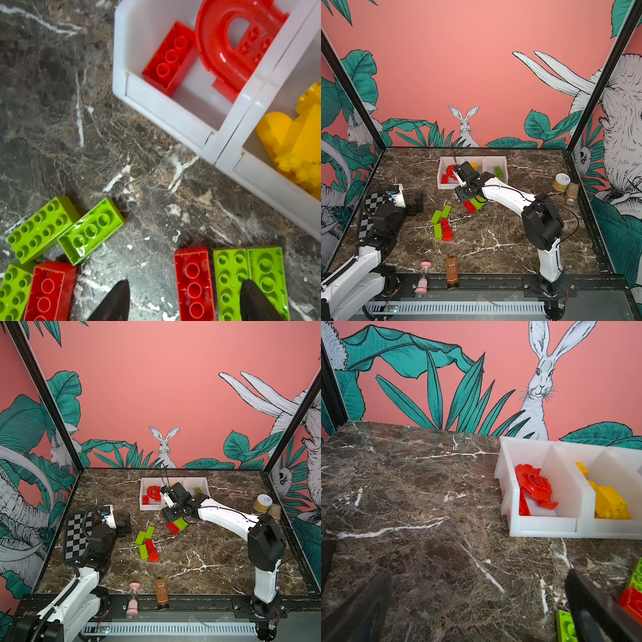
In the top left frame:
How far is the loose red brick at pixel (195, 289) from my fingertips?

It's 9.7 centimeters.

